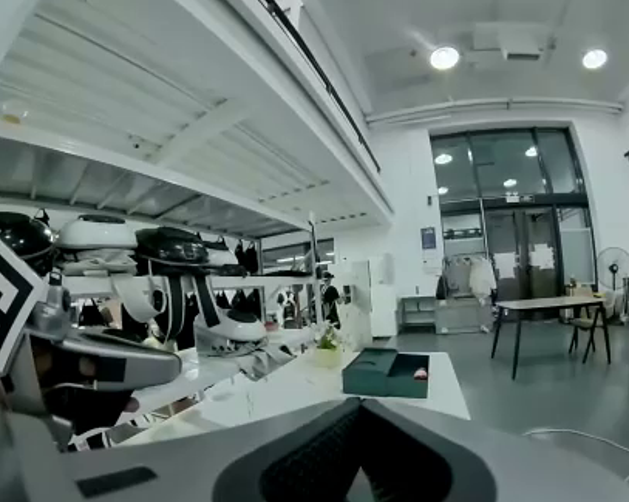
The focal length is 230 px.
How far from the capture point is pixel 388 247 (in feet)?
16.075

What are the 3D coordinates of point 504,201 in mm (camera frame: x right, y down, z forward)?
(3887, -1198, 3938)

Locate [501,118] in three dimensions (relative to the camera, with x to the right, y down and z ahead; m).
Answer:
(3.863, -3.123, 3.882)

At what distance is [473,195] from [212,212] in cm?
506.2

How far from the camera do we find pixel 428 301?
424.1cm

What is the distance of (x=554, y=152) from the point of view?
138.46 inches

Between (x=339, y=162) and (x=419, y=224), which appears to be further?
(x=419, y=224)

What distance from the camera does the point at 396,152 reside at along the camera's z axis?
515.4cm

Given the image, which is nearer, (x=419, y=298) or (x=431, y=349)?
(x=431, y=349)

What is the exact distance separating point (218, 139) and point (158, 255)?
209.1 cm

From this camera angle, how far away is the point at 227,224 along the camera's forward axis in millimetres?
1731

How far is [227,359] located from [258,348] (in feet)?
0.610

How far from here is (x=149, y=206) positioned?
1.214m

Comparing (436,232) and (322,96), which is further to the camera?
(436,232)

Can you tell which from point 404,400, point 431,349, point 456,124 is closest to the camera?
point 404,400

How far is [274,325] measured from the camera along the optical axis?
78.44 inches

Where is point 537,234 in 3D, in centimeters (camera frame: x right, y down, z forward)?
(454.6, -54.7, 357.8)

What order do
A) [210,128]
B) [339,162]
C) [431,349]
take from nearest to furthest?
[210,128] < [339,162] < [431,349]

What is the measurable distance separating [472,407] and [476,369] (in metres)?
0.830

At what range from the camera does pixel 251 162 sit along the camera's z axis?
3044 mm

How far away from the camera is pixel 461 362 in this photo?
2.300m

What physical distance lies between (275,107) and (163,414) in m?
2.612

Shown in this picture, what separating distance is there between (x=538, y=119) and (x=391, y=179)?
366.5 centimetres
